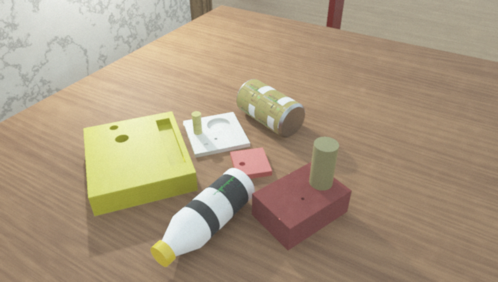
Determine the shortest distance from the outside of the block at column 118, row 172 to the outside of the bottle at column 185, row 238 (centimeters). 3
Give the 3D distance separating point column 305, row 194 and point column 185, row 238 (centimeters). 17
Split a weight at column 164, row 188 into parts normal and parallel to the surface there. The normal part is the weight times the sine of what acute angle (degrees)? 0
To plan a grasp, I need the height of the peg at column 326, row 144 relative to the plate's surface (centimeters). 7
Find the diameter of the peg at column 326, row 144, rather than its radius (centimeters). 3
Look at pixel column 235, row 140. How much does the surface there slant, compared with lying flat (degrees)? 0
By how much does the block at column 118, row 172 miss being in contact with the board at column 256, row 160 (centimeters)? 6
